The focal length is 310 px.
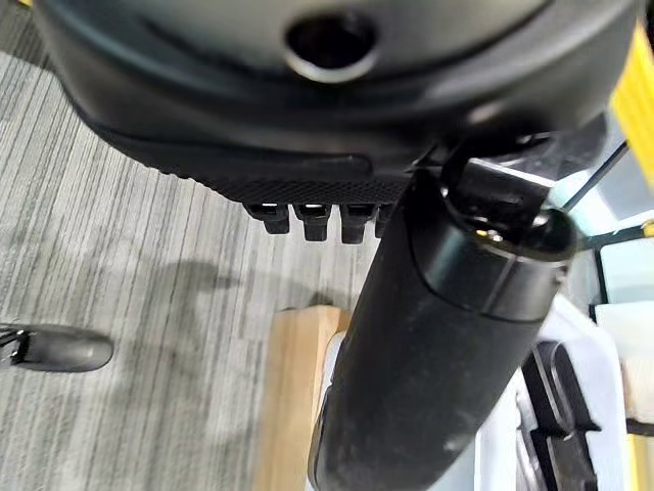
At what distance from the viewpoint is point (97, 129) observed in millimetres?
55

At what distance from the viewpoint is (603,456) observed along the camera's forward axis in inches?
18.15

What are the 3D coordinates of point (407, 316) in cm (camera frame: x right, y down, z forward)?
(1.4, 1.2, 6.7)

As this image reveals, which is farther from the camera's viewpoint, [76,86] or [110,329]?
[110,329]

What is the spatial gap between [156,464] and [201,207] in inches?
17.43

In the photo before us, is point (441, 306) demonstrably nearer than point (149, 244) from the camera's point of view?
Yes

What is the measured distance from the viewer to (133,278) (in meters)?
0.524

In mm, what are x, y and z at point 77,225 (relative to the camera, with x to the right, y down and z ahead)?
(-423, -54, 495)

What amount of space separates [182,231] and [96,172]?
160mm

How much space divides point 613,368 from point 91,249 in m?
0.840

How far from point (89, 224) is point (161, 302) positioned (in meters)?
0.167

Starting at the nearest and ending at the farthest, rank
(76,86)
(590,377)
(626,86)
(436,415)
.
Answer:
(76,86) → (436,415) → (626,86) → (590,377)

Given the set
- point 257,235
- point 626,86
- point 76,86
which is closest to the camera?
point 76,86

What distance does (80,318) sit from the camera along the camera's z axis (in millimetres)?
477

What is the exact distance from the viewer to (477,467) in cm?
25.8

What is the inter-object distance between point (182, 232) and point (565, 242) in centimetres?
61.9

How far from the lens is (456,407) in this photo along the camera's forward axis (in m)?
0.072

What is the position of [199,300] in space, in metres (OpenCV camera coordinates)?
(-0.263, 0.075, 0.574)

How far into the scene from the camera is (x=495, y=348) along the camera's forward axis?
2.56 inches

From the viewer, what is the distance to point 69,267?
481mm

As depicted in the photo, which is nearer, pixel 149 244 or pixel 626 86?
pixel 626 86

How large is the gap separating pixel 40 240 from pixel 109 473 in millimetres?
365

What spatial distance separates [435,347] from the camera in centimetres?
6.6
